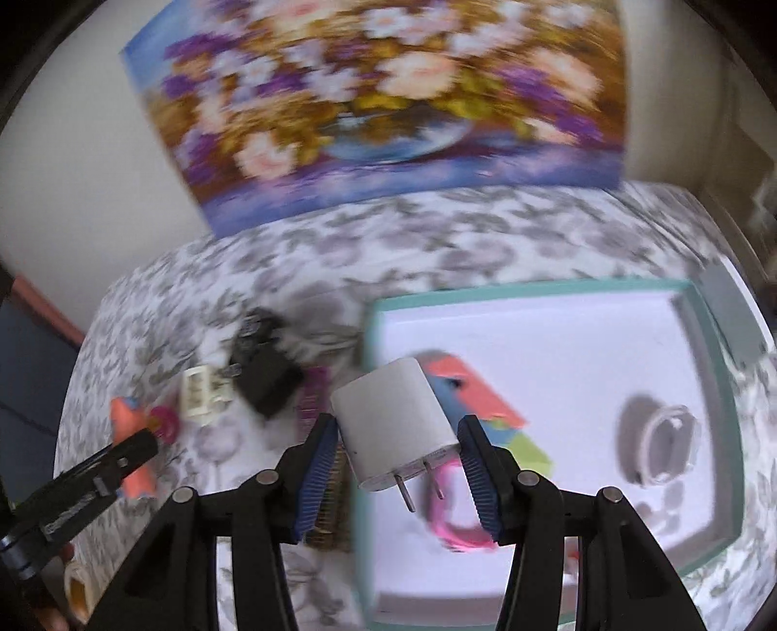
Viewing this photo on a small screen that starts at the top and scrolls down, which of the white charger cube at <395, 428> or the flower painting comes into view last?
The white charger cube.
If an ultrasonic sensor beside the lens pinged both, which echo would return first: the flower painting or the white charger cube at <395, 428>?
The white charger cube.
